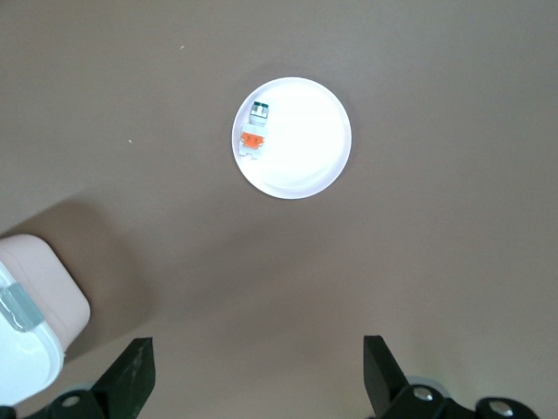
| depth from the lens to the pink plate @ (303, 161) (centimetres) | 56.8 |
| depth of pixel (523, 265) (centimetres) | 60.1 |
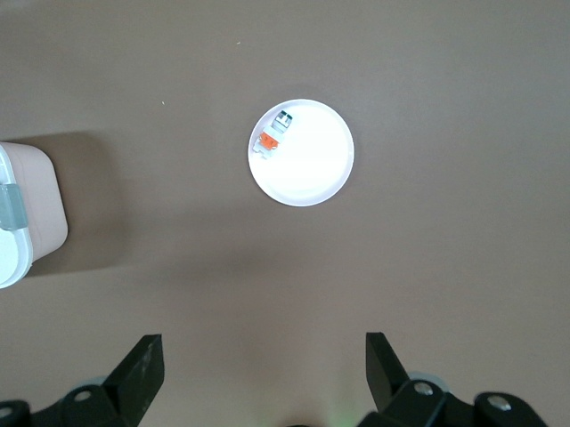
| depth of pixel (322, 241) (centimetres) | 64.2 |
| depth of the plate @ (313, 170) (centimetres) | 61.4 |
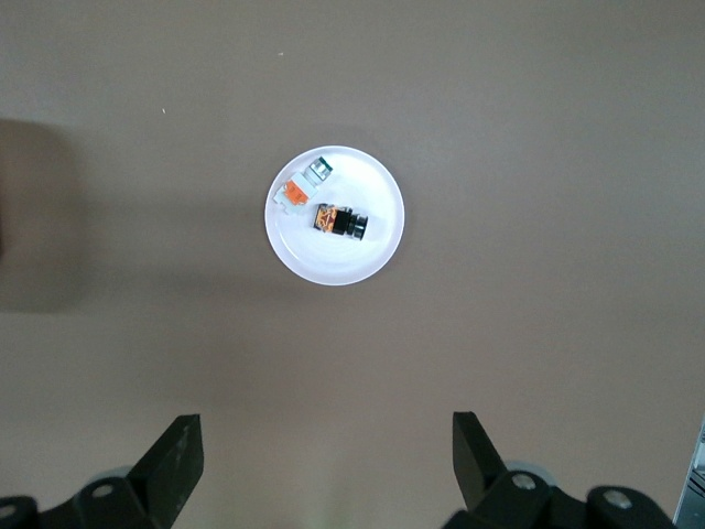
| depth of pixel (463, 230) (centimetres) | 58.9 |
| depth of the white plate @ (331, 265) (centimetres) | 58.9 |
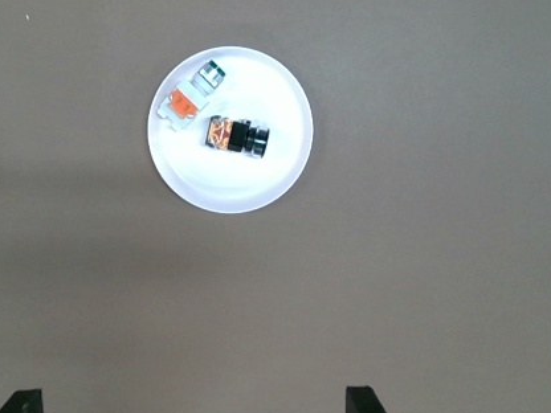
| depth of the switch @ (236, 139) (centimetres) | 55.8 |
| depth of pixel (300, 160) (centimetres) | 58.6 |
